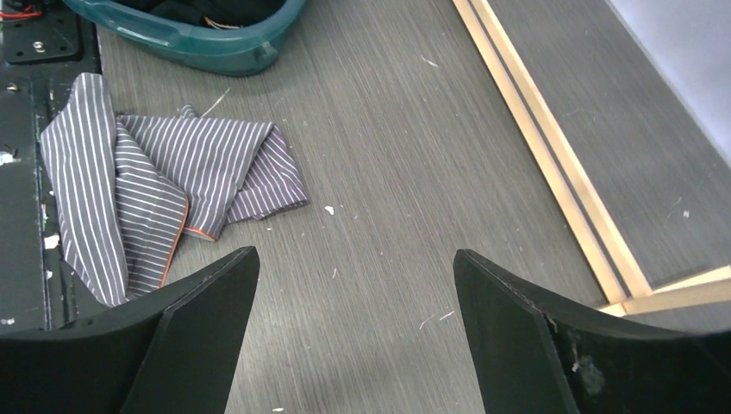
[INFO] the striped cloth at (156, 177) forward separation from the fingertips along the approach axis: 14.5 cm
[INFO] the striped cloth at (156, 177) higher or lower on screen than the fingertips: higher
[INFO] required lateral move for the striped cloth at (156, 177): left
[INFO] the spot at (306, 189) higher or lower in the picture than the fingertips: higher
